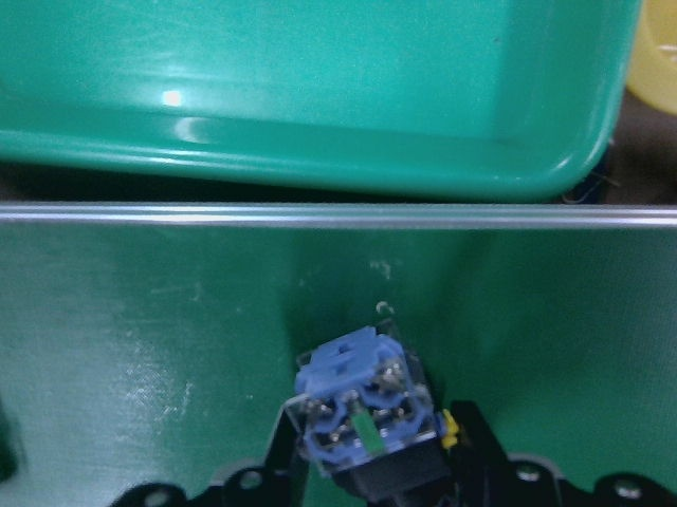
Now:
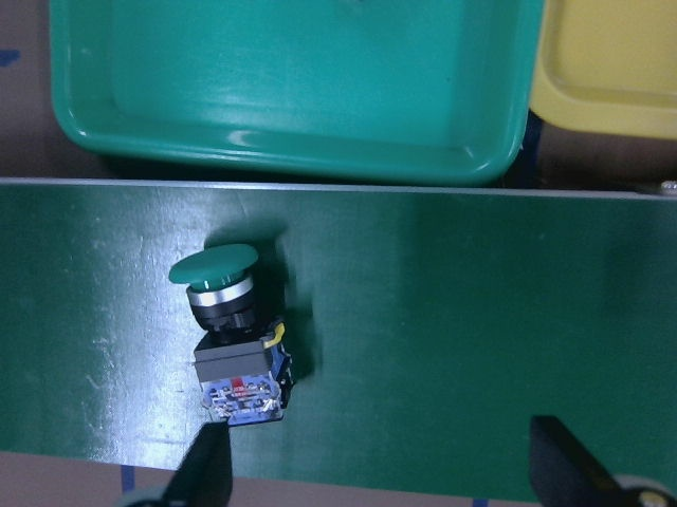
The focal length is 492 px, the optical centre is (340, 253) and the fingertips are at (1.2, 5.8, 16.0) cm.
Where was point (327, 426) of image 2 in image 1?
out of view
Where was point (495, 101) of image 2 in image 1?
[571, 76]
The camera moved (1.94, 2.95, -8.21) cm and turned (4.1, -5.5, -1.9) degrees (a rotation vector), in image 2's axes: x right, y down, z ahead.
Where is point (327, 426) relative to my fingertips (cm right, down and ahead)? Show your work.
Match in image 1: out of view, so can't triangulate
Estimated depth ≈ 24.0 cm
Right of the camera = (x − centre x) × depth / focal length = (327 − 340) × 24.0 / 492 = -0.6 cm
Down from the camera = (y − centre y) × depth / focal length = (426 − 253) × 24.0 / 492 = 8.4 cm
From the fingertips = (right, down, depth) − fingertips = (-0.6, 8.4, 24.0) − (1.2, 5.8, 16.0) = (-1.8, 2.6, 8.0) cm
Between the fingers? no
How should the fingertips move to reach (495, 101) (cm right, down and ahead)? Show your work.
Match in image 1: (571, 76)
Lens distortion: small
With the camera's turn undone = (571, 76) rotated by (-4.1, 5.5, 1.9) degrees = (631, 116)
Disparity in x = 631 − 495 = 136 px
Pixels from centre = 631 − 340 = 291 px
Depth = (focal length × move right − pixels from centre × move ahead) / disparity = (492 × 1.94 − 291 × (-8.21)) / 136 = (954.48 − (-2389.11)) / 136 = 3343.59 / 136 = 24.6 cm
Right of the camera = (x − centre x) × depth / focal length = (495 − 340) × 24.6 / 492 = 7.8 cm
Down from the camera = (y − centre y) × depth / focal length = (101 − 253) × 24.6 / 492 = -7.6 cm
From the fingertips = (right, down, depth) − fingertips = (7.8, -7.6, 24.6) − (1.2, 5.8, 16.0) = (6.6, -13.4, 8.6) cm
Between the fingers? no
